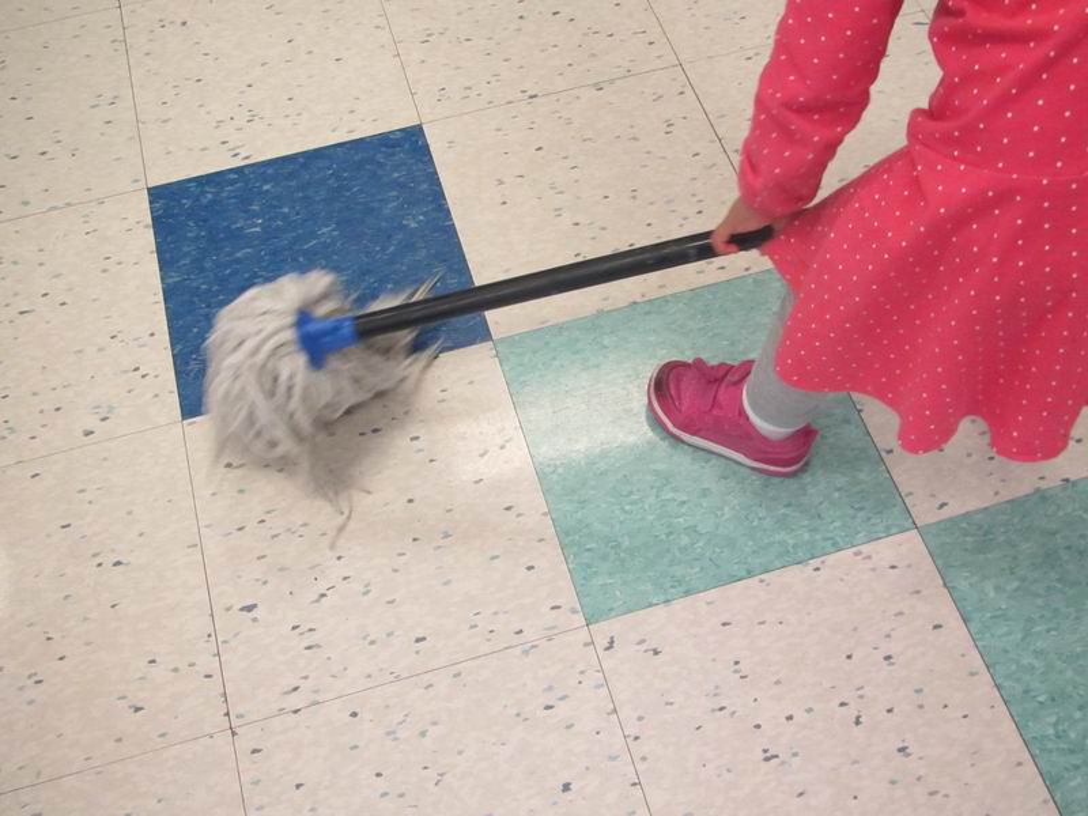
The teal floor tile at (669, 484) measures 1.1 feet across.
Measured along its longest side, the white speckled tile at (393, 551) is about 1.0 feet.
The pink sneaker at (721, 416) lies at a distance from the black mop handle at (550, 280) of about 0.7 feet.
